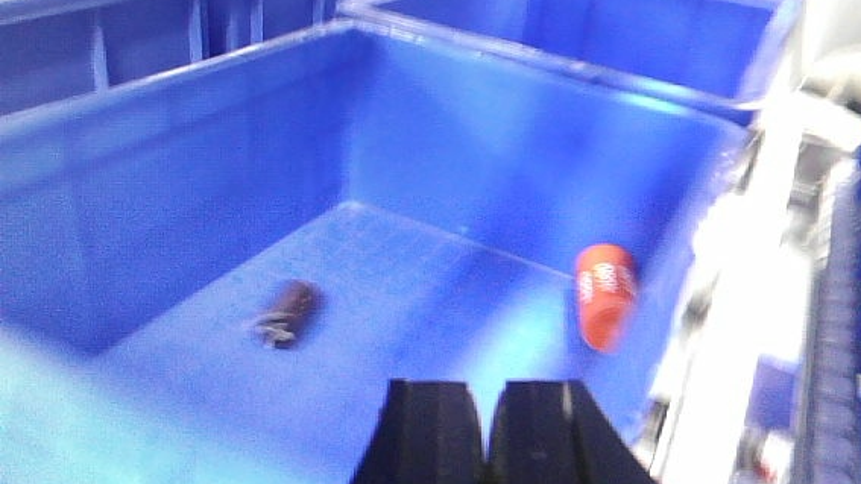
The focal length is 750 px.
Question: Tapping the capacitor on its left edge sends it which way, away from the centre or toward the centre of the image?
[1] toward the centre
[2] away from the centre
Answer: 1

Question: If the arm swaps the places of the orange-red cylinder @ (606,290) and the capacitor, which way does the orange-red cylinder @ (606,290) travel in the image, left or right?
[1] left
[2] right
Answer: 1

